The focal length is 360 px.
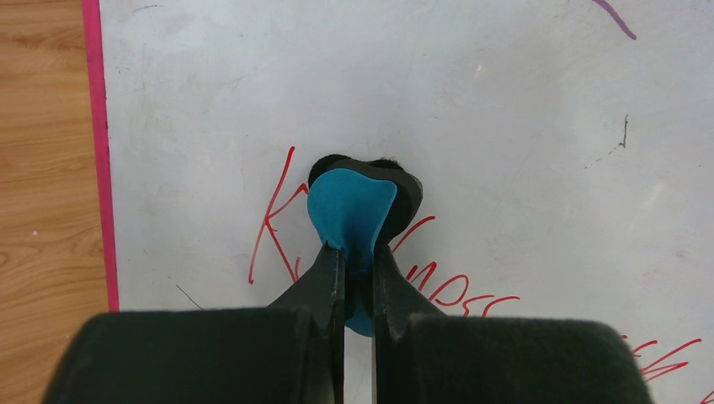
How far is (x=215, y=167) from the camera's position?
133mm

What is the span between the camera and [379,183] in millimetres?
119

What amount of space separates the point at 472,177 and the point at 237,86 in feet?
0.276

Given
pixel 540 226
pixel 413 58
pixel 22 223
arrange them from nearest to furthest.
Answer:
1. pixel 413 58
2. pixel 540 226
3. pixel 22 223

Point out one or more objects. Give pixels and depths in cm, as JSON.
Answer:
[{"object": "small blue-and-black eraser", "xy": [349, 210], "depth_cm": 12.0}, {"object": "red writing", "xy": [455, 290], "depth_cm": 15.3}, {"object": "board", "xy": [505, 126], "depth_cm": 11.6}]

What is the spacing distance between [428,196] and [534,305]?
7.1 cm

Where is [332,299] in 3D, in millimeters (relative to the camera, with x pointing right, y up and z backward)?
(-7, -22, -86)

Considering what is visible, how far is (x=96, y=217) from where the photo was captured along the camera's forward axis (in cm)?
26.7

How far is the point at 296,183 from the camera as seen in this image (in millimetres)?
133

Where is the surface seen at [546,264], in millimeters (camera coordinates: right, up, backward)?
(72, -23, -142)

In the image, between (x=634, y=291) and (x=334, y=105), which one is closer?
(x=334, y=105)

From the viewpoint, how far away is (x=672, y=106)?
10.8cm

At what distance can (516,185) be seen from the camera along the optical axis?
0.126 metres

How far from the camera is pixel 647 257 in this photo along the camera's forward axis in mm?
135

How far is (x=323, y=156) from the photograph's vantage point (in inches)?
4.97

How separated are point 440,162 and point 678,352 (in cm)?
14.2

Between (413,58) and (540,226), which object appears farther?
(540,226)

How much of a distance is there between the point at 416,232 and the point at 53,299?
0.258m
